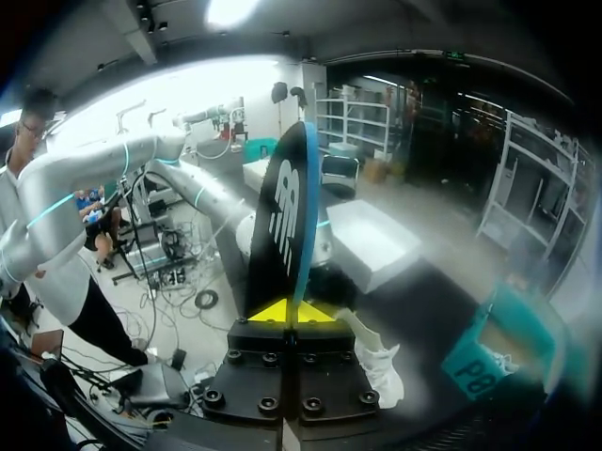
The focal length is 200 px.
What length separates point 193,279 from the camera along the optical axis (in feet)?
5.258

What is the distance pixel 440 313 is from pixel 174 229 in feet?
7.988

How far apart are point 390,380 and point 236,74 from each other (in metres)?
4.891

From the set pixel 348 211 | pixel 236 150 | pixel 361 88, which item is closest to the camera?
pixel 348 211

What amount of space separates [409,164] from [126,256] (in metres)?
4.481

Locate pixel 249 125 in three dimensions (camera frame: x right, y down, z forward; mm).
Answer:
(-1014, -2275, 3971)

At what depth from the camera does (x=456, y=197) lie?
9.390 feet

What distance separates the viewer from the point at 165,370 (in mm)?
657

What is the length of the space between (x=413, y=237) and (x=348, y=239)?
0.856 feet

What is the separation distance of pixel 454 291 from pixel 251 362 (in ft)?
2.534

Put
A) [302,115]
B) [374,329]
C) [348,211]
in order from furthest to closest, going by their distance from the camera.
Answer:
[302,115]
[348,211]
[374,329]

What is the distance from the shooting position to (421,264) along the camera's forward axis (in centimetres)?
65.2

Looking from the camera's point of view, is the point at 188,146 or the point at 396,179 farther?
the point at 188,146

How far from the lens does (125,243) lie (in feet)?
5.144

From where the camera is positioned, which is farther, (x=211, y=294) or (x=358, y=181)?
(x=358, y=181)

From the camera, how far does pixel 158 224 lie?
191.9cm

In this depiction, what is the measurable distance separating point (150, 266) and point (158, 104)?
3.325 metres

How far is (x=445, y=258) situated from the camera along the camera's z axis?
1.651 meters

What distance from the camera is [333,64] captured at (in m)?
3.718

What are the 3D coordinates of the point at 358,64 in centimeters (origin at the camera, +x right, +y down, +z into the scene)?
(159.3, -404.6, 352.1)

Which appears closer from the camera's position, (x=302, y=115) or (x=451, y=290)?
(x=451, y=290)

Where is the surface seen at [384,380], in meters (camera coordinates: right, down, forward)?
(0.183, 0.314, 0.284)

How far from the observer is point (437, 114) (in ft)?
10.961
